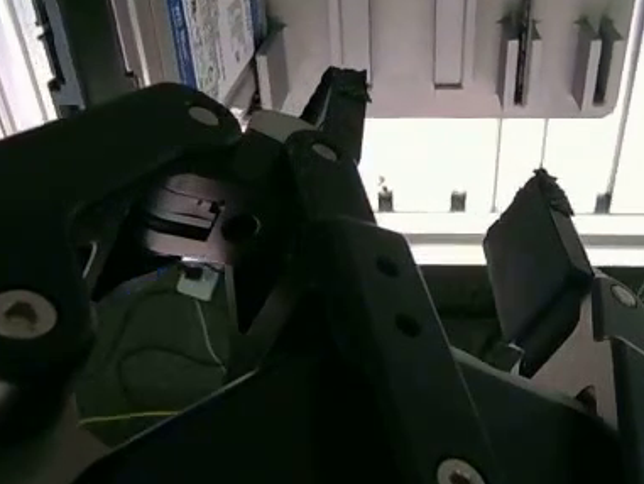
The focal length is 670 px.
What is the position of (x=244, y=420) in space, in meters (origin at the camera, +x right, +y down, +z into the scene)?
(-0.008, 0.018, 0.072)

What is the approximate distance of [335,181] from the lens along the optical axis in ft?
0.353

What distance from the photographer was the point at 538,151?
341mm

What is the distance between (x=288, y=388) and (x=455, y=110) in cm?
26.8

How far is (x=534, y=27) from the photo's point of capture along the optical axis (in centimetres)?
28.3

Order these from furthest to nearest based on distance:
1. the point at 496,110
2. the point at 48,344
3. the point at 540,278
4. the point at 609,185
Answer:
the point at 609,185
the point at 496,110
the point at 540,278
the point at 48,344

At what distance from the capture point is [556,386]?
10.7 centimetres

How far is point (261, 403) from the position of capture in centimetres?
7.5

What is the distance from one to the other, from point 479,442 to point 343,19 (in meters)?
0.257

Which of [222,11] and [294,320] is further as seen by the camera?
[222,11]

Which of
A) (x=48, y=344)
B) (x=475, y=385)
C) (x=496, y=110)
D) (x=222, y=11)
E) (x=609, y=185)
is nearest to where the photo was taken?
(x=48, y=344)

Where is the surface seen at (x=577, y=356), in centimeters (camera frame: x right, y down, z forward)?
(4.1, 1.9, 10.6)

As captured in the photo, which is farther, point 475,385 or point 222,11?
point 222,11

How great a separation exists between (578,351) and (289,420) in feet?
0.182

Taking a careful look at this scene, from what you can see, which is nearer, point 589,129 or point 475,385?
point 475,385

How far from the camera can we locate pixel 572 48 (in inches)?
11.73

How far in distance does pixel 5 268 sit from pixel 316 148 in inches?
2.26

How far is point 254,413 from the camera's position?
0.242ft

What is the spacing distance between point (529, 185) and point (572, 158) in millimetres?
214

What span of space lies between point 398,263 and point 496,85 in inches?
9.64

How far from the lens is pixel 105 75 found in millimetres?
175

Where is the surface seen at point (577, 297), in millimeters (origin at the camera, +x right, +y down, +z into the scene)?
(47, 10, 120)

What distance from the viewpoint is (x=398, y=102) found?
0.325m
